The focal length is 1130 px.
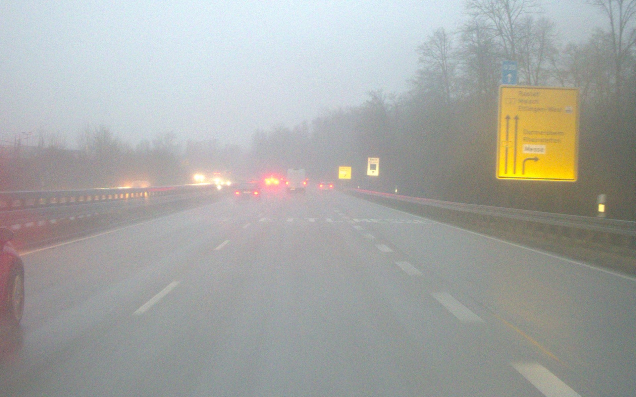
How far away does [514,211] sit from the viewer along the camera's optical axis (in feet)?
139

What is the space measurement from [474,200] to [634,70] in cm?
751

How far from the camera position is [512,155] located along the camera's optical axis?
139 ft

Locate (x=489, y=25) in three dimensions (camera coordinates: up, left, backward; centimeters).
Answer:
(625, -647, -4221)

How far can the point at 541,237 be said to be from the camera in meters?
42.3

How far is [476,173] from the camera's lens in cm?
4259

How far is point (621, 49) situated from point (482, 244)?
8.75 m

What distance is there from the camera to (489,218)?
4256 cm

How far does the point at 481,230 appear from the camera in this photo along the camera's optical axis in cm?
4251

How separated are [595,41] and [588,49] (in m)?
0.38

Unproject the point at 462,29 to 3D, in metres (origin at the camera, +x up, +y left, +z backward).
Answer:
(6.14, -5.47, -42.41)

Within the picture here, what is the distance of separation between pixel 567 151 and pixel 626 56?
159 inches

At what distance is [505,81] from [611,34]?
418 centimetres

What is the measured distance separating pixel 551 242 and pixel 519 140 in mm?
3948

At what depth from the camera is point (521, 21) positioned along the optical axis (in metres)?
42.1

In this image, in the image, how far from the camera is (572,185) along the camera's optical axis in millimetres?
42283

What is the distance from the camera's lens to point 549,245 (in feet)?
139

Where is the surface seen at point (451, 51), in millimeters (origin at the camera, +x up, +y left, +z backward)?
(5316, -5095, -42507)
